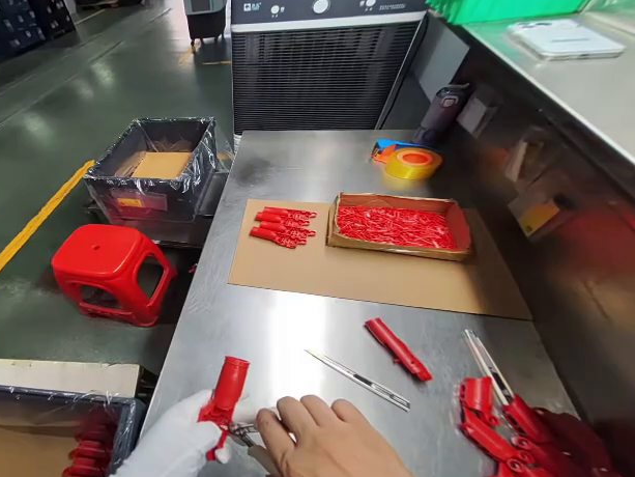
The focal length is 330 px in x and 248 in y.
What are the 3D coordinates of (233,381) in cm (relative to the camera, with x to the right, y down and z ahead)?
(-8.3, 19.5, 34.2)

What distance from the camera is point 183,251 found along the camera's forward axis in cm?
143.9

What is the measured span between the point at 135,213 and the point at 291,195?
62.2 cm

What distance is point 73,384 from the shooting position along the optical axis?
25.94 inches

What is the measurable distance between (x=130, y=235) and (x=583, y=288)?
1.076m

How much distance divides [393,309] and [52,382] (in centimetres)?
79.3

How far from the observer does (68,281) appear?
3.183 ft

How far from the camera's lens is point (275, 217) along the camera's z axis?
779mm

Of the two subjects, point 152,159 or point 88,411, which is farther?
point 152,159

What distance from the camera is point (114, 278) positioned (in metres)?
0.974

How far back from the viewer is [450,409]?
605mm

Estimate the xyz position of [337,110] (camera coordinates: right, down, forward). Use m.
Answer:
(0.075, -0.689, 1.433)

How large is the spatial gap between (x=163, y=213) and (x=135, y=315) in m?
0.577

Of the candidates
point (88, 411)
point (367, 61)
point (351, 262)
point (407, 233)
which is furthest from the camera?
point (367, 61)

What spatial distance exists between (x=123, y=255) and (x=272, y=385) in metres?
0.756

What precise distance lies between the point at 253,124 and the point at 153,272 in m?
0.984

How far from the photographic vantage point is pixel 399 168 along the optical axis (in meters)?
0.988

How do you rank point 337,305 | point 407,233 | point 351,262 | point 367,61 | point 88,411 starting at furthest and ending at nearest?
point 367,61 → point 407,233 → point 351,262 → point 337,305 → point 88,411

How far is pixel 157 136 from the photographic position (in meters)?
1.279

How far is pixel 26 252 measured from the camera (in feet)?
4.702

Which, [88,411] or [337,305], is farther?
[337,305]

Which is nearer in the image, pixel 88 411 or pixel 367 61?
pixel 88 411

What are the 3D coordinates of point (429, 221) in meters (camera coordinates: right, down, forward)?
(0.218, -0.051, 0.850)
